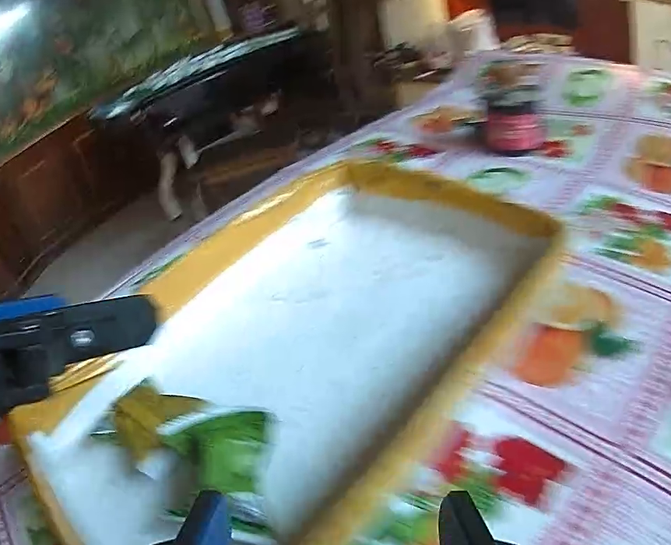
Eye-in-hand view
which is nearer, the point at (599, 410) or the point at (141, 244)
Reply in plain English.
The point at (599, 410), it seems.
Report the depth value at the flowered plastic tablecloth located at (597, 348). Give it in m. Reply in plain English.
That's 0.221 meters.
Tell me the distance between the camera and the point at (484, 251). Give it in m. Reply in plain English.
Roughly 0.304 meters from the viewpoint.
